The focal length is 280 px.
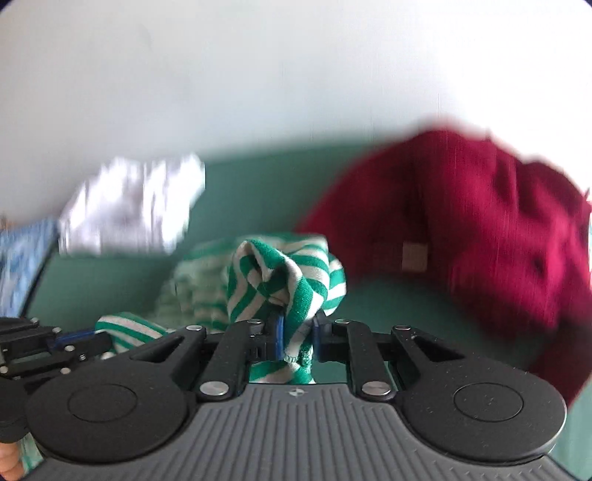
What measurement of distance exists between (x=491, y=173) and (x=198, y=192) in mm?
354

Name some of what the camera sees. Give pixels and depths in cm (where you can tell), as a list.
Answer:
- blue patterned cloth [22, 259]
- dark red knit [481, 222]: 17.0 cm
- green-and-white striped garment [292, 274]

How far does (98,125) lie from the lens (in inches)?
14.07

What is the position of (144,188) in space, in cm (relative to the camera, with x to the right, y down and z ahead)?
(-19.3, -6.7, 30.2)

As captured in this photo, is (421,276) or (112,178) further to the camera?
(112,178)

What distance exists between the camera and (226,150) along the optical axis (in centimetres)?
41.2

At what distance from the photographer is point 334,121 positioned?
371 millimetres

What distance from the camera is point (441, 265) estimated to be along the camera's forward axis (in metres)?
0.193

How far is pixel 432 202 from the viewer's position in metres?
0.212

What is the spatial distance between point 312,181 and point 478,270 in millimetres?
220

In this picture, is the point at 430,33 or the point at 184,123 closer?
the point at 430,33

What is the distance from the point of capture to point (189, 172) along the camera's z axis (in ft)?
1.101

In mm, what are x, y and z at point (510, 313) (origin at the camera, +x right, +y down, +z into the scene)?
(161, 54, 158)

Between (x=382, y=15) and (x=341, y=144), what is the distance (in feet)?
0.637

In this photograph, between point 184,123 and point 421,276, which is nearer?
point 421,276

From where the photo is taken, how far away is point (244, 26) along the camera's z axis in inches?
10.21

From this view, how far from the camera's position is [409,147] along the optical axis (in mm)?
264

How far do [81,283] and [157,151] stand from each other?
0.251m
